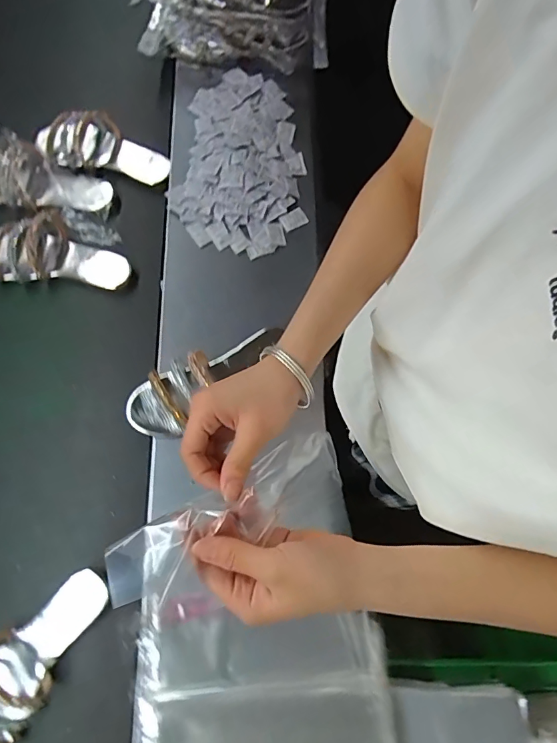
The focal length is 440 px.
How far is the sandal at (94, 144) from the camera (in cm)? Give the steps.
Edges: (36, 136), (170, 164)
Physical span ≈ 23.2 cm
Span in pixels = √((170 − 36)² + (164 − 136)²) = 137 px
Distance from the camera = focal length × physical span / span in pixels = 440 × 23.2 / 137 = 74.5 cm
